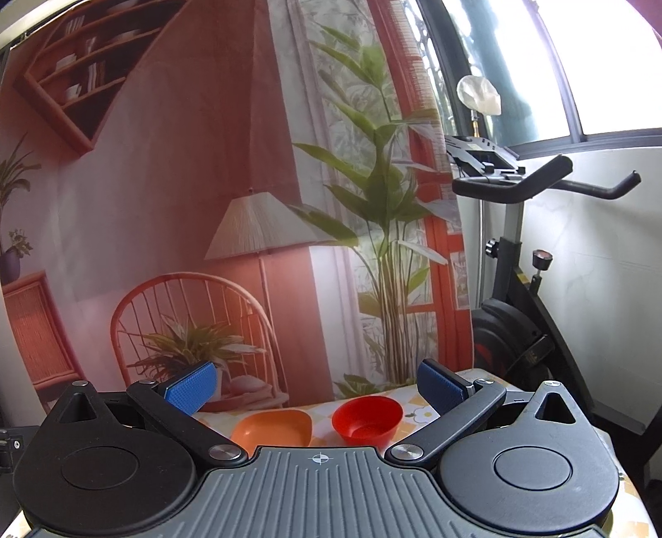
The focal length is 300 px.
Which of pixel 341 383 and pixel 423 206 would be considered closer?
pixel 423 206

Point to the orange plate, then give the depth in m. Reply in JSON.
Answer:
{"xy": [273, 426], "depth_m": 0.541}

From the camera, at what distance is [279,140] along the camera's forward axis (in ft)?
1.995

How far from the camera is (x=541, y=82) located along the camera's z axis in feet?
2.378

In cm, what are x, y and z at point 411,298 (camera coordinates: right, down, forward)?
(22.9, 2.2, 72.4)

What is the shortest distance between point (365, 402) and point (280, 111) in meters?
0.617

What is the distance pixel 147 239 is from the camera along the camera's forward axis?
23.40 inches

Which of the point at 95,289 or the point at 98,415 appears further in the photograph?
the point at 95,289

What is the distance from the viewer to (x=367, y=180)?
2.176 ft

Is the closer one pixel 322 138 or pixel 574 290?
pixel 322 138

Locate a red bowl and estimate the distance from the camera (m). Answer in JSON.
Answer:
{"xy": [367, 417], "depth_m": 0.512}

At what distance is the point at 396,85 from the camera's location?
627 millimetres

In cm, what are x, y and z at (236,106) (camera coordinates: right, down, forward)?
(-17.5, -39.8, 57.4)

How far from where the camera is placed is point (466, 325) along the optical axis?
2.425 feet

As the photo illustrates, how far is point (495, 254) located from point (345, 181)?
1.502ft

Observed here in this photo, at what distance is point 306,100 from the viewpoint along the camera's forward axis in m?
0.601

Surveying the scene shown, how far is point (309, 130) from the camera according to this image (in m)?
0.616

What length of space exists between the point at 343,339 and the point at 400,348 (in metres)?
0.149

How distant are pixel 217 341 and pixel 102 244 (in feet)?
1.165
